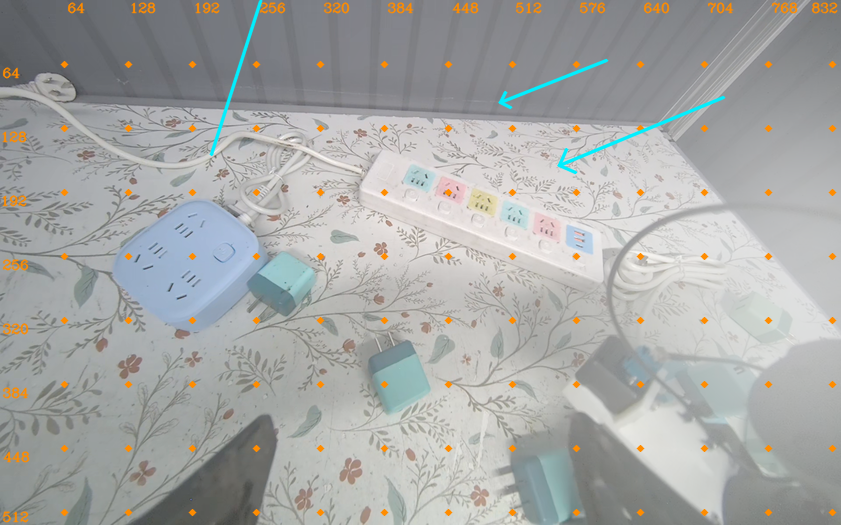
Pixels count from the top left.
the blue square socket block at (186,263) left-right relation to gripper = left
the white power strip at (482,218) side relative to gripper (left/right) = right
